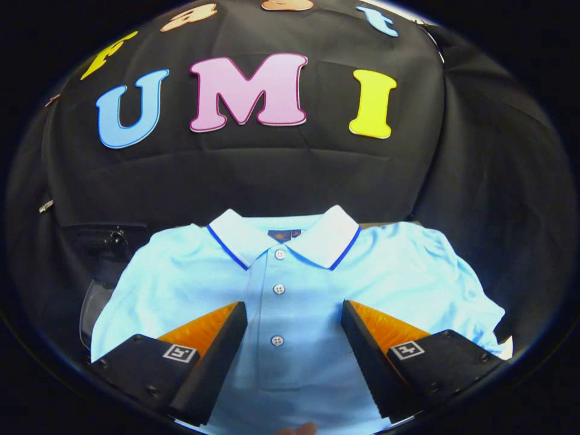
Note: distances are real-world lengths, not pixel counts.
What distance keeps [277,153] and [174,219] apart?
18.76 inches

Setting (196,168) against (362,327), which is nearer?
(362,327)

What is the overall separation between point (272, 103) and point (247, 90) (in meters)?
0.095

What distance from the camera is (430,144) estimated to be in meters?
0.589

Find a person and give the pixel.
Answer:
[298, 429]

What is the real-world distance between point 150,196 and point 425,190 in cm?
110.3

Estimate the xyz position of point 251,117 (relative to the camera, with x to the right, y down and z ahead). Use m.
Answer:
(-0.119, -0.349, 0.522)

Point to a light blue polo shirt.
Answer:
[290,283]

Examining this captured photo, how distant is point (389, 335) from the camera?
81 millimetres

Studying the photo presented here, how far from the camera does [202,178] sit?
611 mm

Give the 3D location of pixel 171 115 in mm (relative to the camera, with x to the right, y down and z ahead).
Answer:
(-376, -377, 465)

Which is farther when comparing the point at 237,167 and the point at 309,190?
the point at 309,190

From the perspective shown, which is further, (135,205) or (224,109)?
(135,205)

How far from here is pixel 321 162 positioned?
63.2cm

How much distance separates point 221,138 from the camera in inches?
21.55

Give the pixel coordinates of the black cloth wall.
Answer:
(277, 174)

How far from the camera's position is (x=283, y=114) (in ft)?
1.732

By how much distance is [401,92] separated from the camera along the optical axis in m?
0.471

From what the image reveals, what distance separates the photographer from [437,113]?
49.6 cm

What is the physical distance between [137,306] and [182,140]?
0.588 meters
